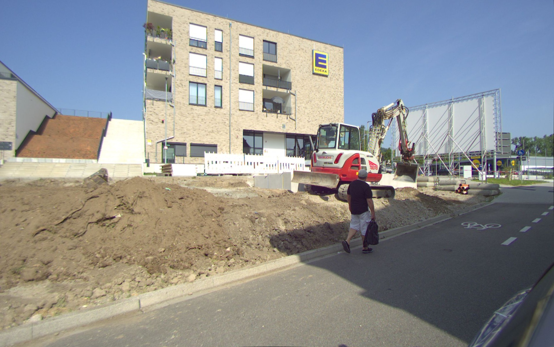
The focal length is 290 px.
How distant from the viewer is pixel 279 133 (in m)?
37.4

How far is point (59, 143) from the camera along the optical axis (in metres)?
27.6

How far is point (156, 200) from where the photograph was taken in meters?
5.82

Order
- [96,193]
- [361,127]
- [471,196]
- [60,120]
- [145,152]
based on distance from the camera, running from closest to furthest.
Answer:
1. [96,193]
2. [361,127]
3. [471,196]
4. [145,152]
5. [60,120]

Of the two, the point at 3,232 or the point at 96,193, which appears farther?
the point at 96,193

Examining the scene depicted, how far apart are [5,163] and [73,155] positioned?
20.3 feet

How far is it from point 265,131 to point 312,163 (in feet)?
88.0

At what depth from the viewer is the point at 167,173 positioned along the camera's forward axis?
438 inches

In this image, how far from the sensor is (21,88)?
25.6m

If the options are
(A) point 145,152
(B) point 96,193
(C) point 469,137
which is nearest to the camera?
(B) point 96,193

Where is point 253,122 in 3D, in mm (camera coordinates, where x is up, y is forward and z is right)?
(5389, 33699, -2305)

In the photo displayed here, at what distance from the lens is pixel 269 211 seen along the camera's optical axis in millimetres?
7094

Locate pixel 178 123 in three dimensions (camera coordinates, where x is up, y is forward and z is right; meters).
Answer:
(4.72, 30.01, -9.98)

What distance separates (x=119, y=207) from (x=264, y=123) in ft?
97.4

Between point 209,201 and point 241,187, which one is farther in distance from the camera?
point 241,187

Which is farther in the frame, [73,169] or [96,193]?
[73,169]

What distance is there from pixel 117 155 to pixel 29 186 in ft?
72.8

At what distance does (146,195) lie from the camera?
573cm

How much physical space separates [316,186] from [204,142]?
74.8ft

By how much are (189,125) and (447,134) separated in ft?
77.4

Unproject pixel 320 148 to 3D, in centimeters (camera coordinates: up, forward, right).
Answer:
(78, 1056, 173)

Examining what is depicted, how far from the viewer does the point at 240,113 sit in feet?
108

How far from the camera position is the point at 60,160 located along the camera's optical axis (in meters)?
25.4
